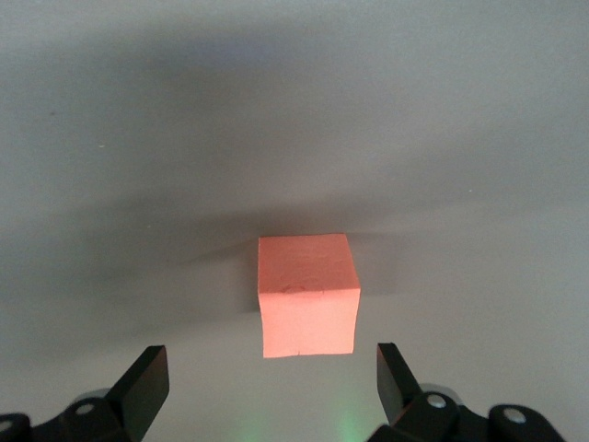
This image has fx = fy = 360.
Question: I'm wondering how far pixel (388, 409) is from the orange block at (307, 293). Report lengths in cm. Just the number.
Answer: 9

Question: Which is further into the scene, pixel (122, 155) or pixel (388, 409)?
Answer: pixel (122, 155)

Question: between the orange block at (307, 293) and pixel (462, 375) which is further from camera
Answer: pixel (462, 375)

Question: How far does the camera sit from pixel (340, 253)? Report lengths in cm. Just the number.
Answer: 24

